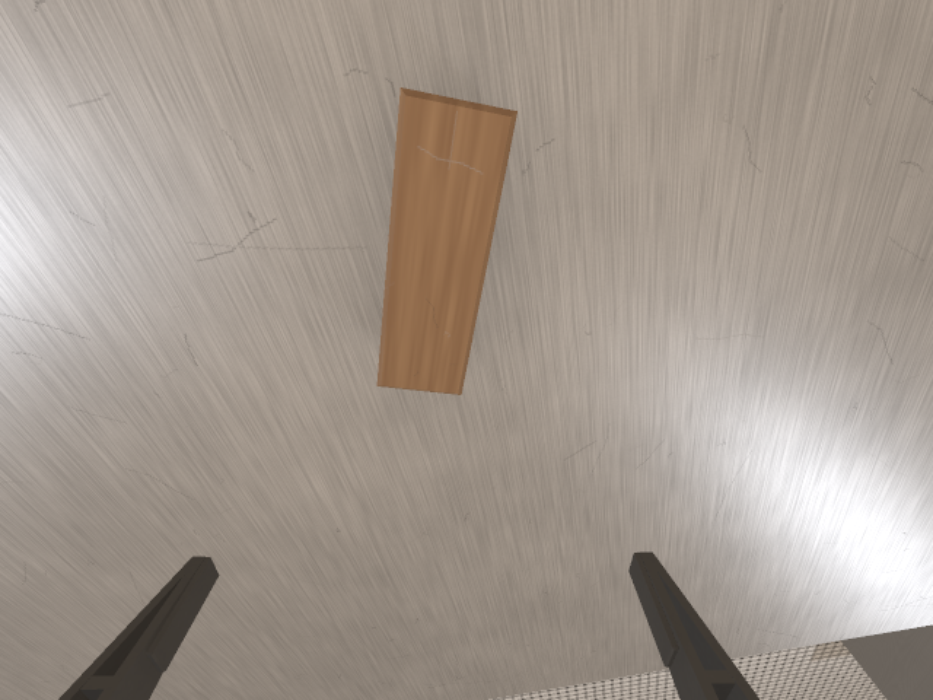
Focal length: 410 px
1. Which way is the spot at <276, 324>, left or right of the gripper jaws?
For the spot at <276, 324>, it's left.
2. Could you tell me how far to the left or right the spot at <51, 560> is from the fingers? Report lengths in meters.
About 0.192 m left.
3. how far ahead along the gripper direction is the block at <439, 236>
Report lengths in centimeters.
4.9 cm ahead.
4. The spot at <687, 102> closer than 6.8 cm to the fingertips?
No.
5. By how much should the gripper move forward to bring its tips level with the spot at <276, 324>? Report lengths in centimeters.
Something like 7.7 cm.
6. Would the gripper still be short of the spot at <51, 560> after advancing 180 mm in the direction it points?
No.
